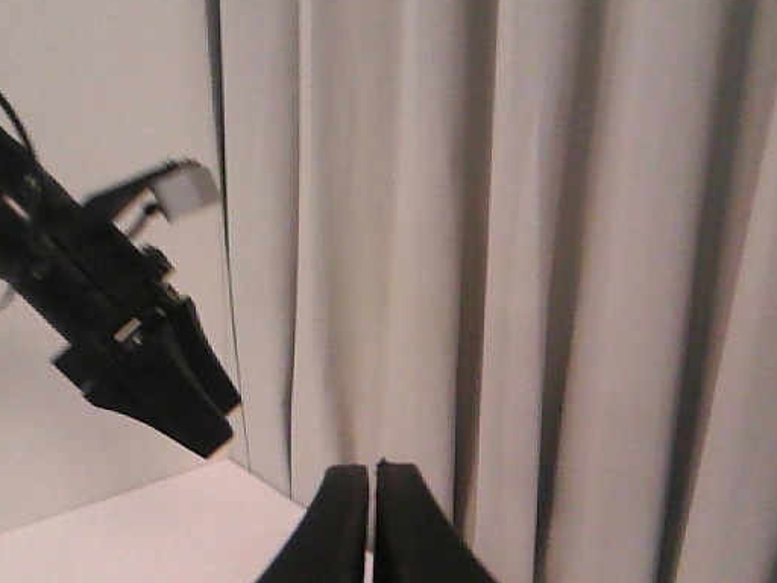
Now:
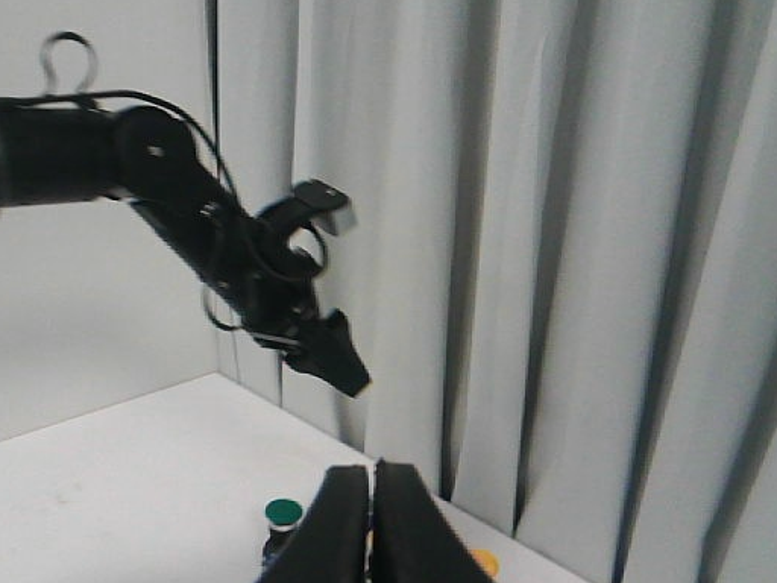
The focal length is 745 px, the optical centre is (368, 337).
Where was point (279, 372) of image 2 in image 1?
[289, 460]
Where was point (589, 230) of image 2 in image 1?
[598, 313]
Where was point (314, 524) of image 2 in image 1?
on the gripper
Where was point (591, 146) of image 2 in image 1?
[596, 226]
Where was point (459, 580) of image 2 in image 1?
on the gripper
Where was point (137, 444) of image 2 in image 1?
[135, 538]
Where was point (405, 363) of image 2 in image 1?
[413, 452]
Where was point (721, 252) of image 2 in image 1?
[741, 339]
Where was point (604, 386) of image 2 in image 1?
[623, 482]
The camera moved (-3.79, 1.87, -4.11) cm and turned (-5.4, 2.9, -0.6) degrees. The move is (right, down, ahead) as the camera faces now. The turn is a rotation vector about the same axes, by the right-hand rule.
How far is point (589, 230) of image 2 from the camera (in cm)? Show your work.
In image 1: (598, 313)
Lens distortion: small
Corrected for the turn = (598, 313) rotated by (5.4, -2.9, 0.6) degrees = (559, 245)
Shift in x = 559 - 589 = -30 px
Pixels from centre = 559 - 368 = 191 px
Depth = (focal length × move right - pixels from centre × move ahead) / shift = (745 × (-3.79) - 191 × (-4.11)) / (-30) = (-2823.55 - (-785.01)) / (-30) = -2038.54 / (-30) = 68.0 cm
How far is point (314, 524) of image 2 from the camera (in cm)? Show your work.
In image 1: it moves with the camera, so can't triangulate
Depth by eye ≈ 9.2 cm
